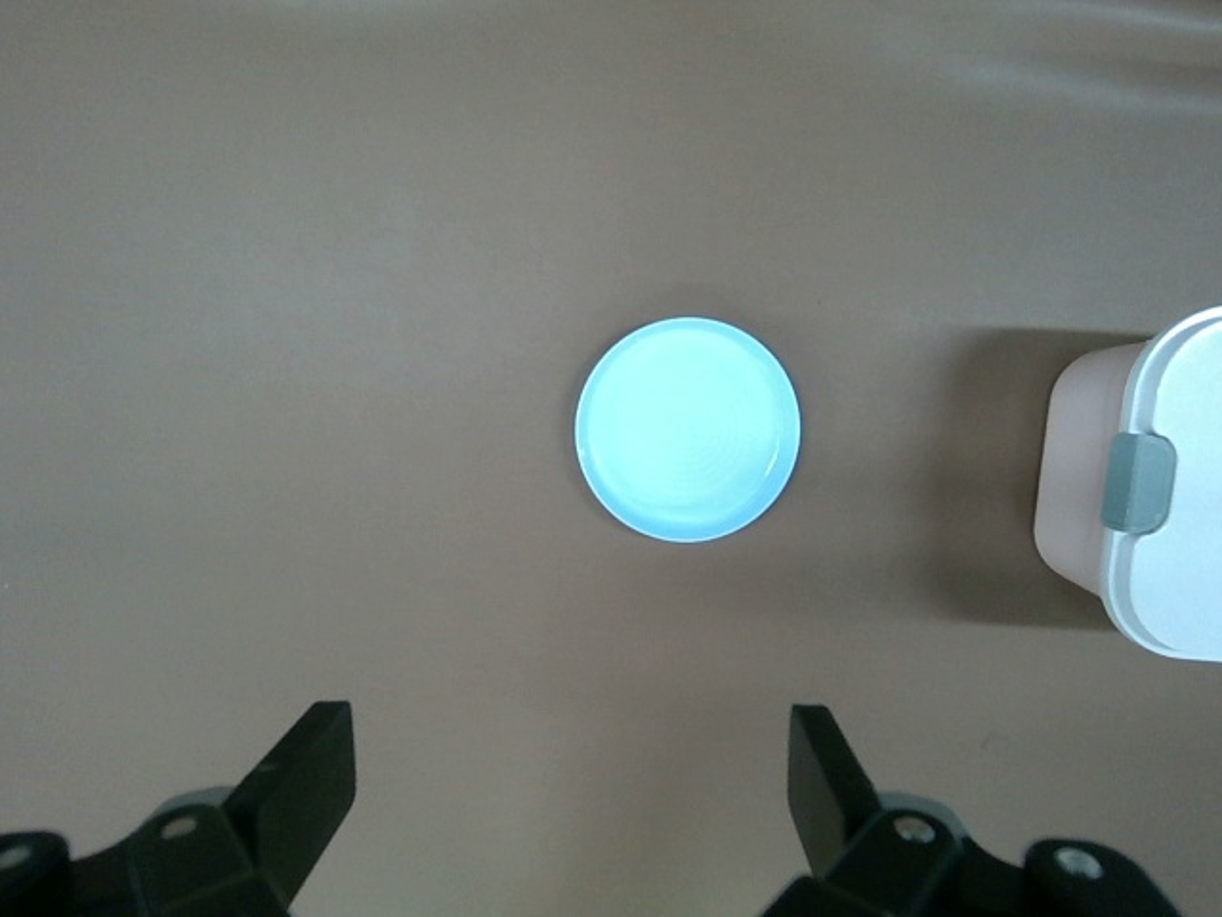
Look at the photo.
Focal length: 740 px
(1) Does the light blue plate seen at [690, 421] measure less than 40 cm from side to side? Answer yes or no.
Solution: Yes.
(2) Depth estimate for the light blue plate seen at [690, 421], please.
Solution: Measured from the camera, the light blue plate seen at [690, 421] is 0.625 m away.
